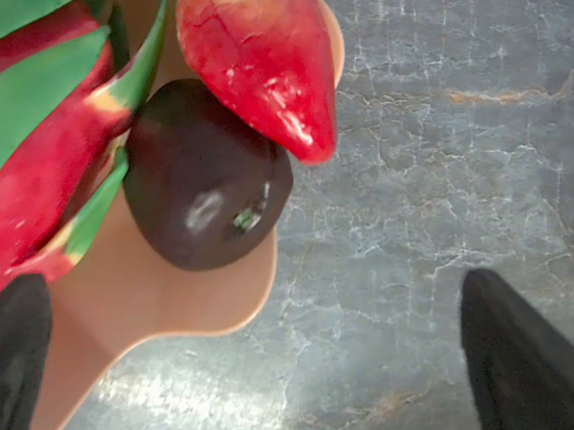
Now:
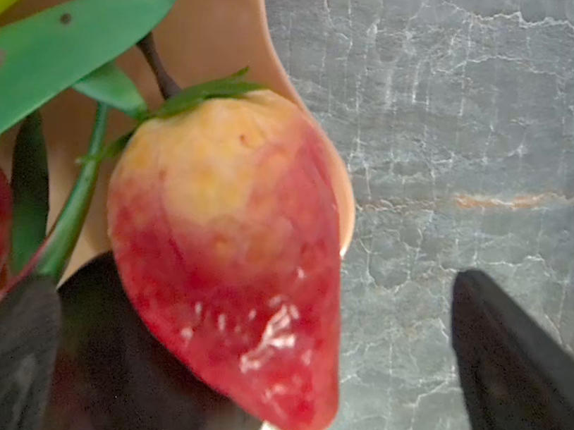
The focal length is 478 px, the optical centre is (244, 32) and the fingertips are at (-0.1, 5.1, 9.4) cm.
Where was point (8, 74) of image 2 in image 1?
out of view
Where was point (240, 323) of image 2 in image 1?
[262, 60]
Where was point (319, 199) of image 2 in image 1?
out of view
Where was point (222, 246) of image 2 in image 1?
[247, 11]
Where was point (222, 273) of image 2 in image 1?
[248, 27]
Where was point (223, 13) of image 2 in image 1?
out of view
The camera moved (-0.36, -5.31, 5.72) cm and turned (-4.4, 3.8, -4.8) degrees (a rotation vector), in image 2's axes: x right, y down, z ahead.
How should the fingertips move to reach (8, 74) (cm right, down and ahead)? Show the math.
In image 1: out of view, so can't triangulate
Estimated depth ≈ 10.1 cm
Right of the camera = (x - centre x) * depth / focal length = (8 - 244) * 10.1 / 478 = -5.0 cm
Down from the camera = (y - centre y) * depth / focal length = (74 - 32) * 10.1 / 478 = 0.9 cm
From the fingertips = (right, down, depth) - fingertips = (-5.0, 0.9, 10.1) - (-0.1, 5.1, 9.4) = (-4.9, -4.2, 0.7) cm
Between the fingers? no
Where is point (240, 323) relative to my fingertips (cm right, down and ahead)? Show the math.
In image 1: (262, 60)
Lens distortion: small
Without the rotation = (262, 60) rotated by (4.4, -3.8, 4.8) degrees = (229, 23)
Shift in y = 23 - 323 = -300 px
Pixels from centre = 23 - 32 = -9 px
Depth = (focal length * move down - pixels from centre * move ahead) / shift = (478 * (-5.31) - (-9) * 5.72) / (-300) = (-2538.18 - (-51.48)) / (-300) = -2486.7 / (-300) = 8.3 cm
Right of the camera ≈ -0.1 cm
Down from the camera ≈ 4.7 cm
From the fingertips = (right, down, depth) - fingertips = (-0.1, 4.7, 8.3) - (-0.1, 5.1, 9.4) = (0.0, -0.4, -1.1) cm
Between the fingers? yes
